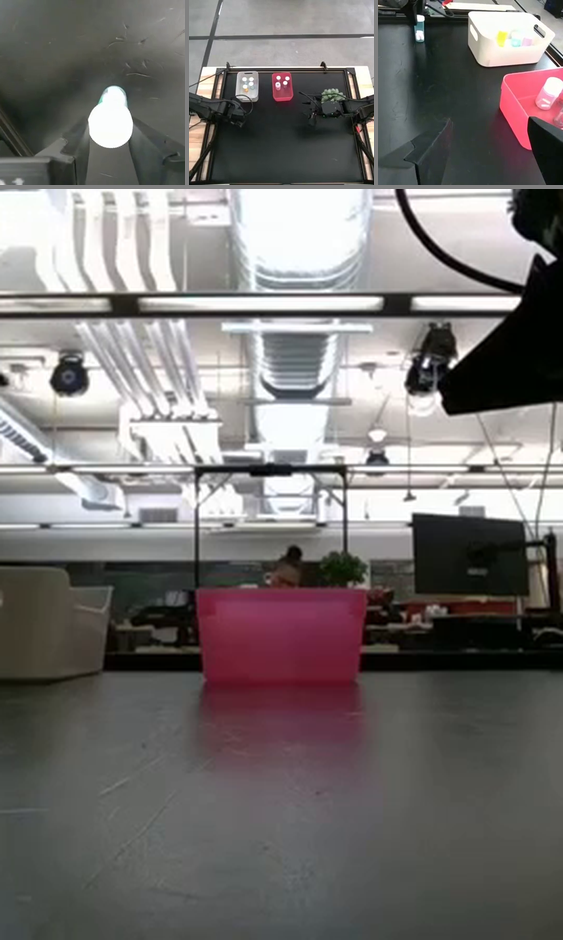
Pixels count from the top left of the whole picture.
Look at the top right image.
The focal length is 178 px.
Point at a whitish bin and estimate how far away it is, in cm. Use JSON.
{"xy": [488, 51], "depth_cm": 40.0}
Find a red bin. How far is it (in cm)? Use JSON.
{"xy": [521, 117], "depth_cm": 27.0}
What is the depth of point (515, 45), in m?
0.457
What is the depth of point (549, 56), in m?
0.510
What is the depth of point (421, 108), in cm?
32.0
